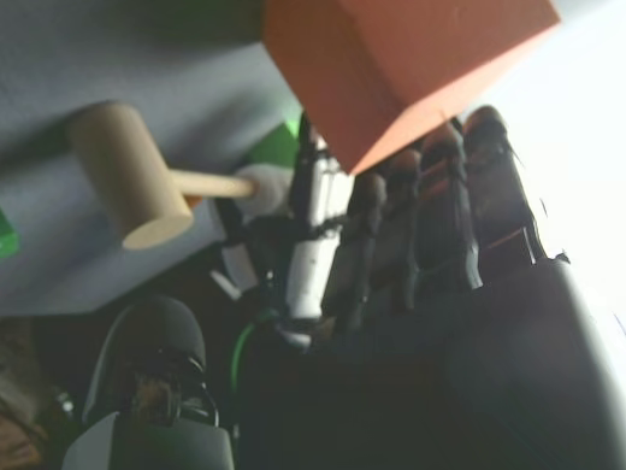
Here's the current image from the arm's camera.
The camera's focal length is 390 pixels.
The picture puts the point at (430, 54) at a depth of 7 inches.
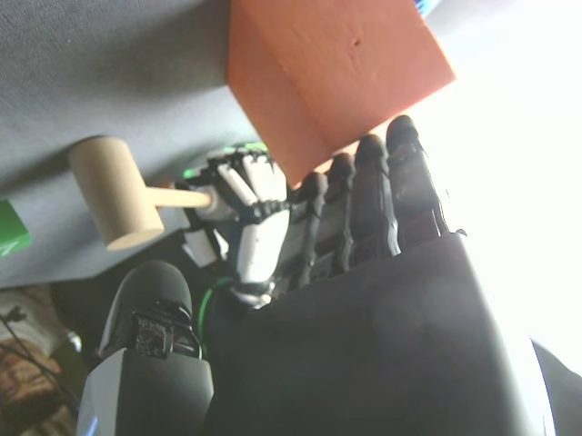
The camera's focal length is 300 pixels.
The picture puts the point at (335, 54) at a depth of 7 inches.
